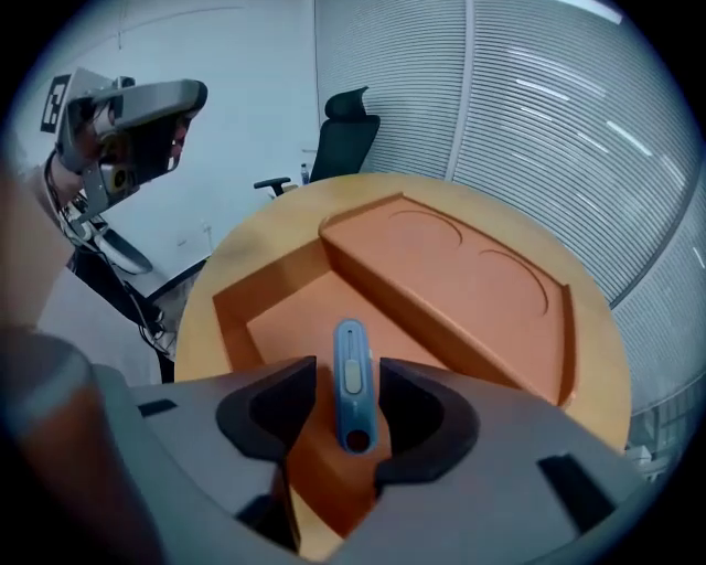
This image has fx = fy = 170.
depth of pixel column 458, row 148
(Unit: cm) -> 59.3cm
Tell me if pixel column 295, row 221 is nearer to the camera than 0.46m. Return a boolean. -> true
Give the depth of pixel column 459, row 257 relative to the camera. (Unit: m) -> 0.141m
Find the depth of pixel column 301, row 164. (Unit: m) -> 1.304m
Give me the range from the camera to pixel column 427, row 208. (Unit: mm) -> 202mm
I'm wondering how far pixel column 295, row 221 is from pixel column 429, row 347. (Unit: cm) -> 31.8cm
